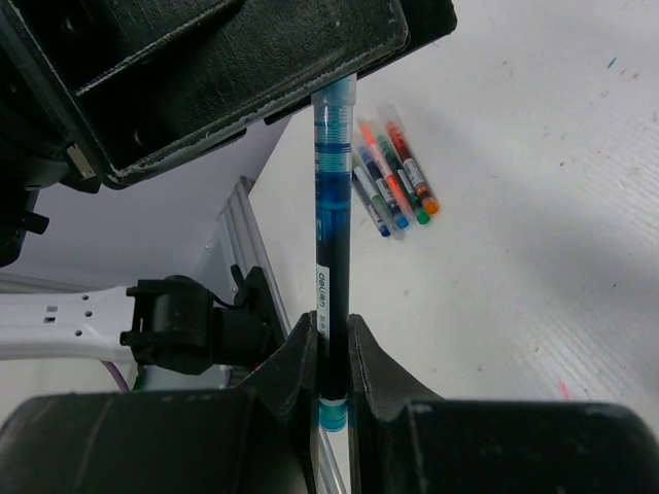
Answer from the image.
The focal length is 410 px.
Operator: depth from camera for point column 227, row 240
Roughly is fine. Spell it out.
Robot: Six hundred forty-six millimetres.
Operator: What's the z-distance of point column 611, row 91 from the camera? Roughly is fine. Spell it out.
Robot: Two hundred thirty-five millimetres.
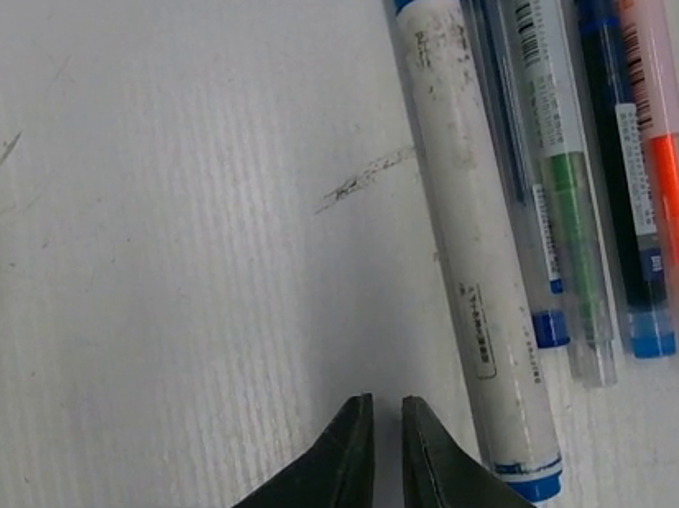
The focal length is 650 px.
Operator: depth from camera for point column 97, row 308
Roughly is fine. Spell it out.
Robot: One hundred fifty-seven millimetres.
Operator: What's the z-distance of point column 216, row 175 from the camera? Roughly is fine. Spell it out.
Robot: One hundred fifty-seven millimetres.
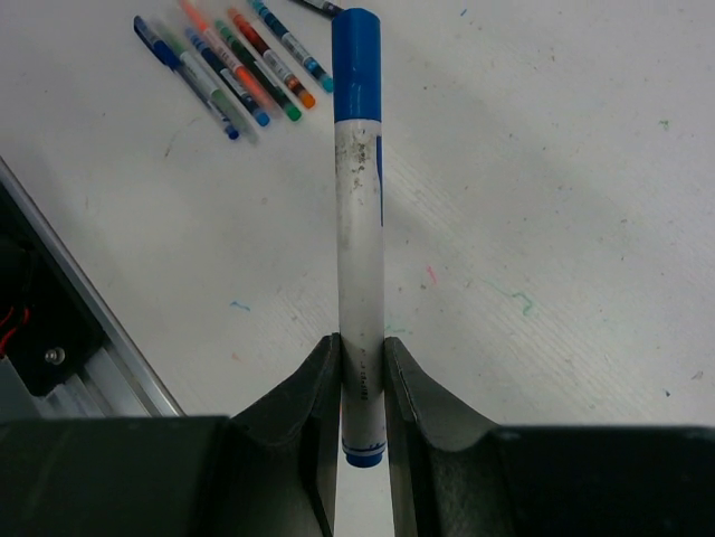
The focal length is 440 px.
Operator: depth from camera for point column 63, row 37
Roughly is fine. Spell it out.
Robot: Three hundred ninety-three millimetres.
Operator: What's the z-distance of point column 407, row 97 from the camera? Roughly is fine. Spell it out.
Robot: Three hundred nineteen millimetres.
